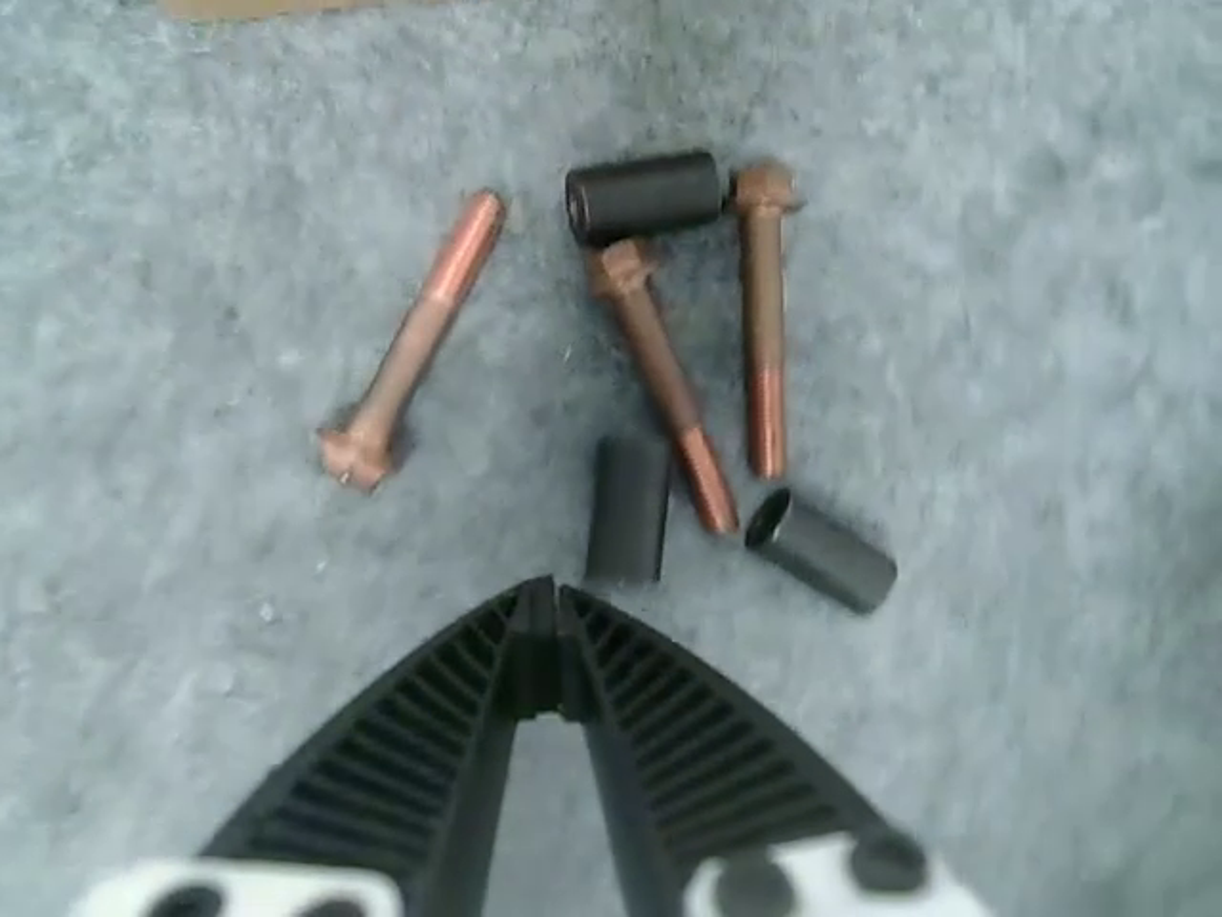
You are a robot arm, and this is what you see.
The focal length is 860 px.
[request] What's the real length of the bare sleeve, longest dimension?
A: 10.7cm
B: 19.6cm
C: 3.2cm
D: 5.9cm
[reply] C: 3.2cm
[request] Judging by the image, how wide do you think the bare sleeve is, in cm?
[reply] 1.5cm
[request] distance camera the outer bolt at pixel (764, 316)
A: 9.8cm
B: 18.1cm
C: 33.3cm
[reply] B: 18.1cm
